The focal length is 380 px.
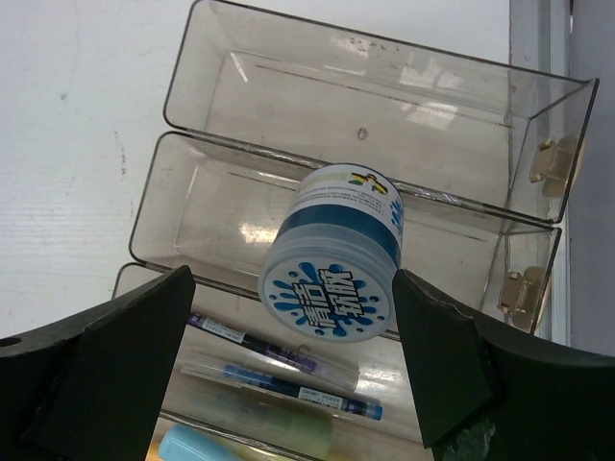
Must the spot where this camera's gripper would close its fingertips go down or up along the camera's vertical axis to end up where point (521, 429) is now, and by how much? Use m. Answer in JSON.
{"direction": "down", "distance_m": 0.017}

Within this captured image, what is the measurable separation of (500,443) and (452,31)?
10.69 inches

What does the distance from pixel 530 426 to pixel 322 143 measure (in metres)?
0.23

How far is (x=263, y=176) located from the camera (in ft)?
0.89

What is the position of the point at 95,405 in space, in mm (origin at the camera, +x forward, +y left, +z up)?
(83, 47, -38)

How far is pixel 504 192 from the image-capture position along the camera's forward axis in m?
0.26

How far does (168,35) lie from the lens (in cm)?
27.6

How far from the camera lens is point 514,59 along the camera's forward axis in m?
0.26

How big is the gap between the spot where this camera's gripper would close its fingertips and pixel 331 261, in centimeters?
1.7

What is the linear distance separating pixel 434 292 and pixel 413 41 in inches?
8.45

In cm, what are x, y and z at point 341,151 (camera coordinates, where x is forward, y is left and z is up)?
(26.5, -2.4, 6.0)

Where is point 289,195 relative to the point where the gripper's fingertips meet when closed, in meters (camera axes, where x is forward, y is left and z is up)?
(0.118, 0.007, 0.045)

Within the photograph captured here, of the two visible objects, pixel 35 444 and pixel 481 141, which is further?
pixel 481 141

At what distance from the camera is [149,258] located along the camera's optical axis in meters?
0.28

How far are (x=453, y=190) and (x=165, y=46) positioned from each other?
23.4 cm

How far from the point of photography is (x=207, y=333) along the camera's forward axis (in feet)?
0.88

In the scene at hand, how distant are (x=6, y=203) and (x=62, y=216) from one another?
47mm

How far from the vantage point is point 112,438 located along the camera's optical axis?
0.298 feet

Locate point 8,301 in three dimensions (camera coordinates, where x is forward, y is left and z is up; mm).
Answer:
(283, 228, -49)

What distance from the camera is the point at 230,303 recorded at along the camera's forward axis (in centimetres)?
26.9

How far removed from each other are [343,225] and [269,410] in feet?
0.51

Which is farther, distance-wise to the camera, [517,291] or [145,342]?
[517,291]

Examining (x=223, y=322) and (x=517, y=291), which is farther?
(x=223, y=322)

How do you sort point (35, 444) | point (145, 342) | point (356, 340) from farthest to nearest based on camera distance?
point (356, 340)
point (145, 342)
point (35, 444)

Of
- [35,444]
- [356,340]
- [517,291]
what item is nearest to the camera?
[35,444]

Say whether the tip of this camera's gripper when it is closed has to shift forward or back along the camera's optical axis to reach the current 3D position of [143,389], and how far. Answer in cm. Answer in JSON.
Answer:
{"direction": "back", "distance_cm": 4.2}

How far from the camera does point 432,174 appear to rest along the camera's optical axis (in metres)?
0.26
